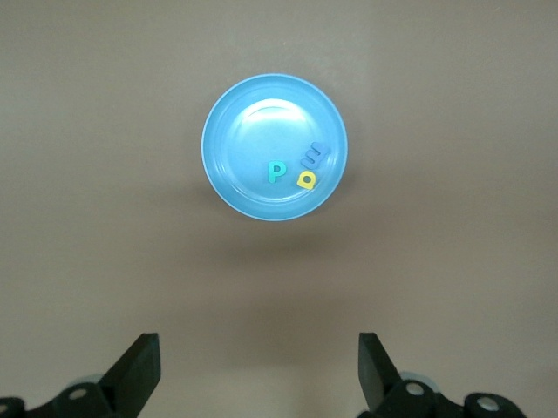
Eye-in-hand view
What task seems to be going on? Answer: perhaps picking or placing letters
How much distance separates the camera from the blue plate at (244,122)? Tell me briefly. Answer: Roughly 46.9 cm.
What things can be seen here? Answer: plate, three letter pieces, gripper fingers, plain surface
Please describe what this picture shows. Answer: A blue plate holding three colorful letter pieces sits on a plain beige-gray surface, with two black gripper fingers at the bottom of the view.
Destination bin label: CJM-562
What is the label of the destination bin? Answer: The destination bin label is CJM-562.
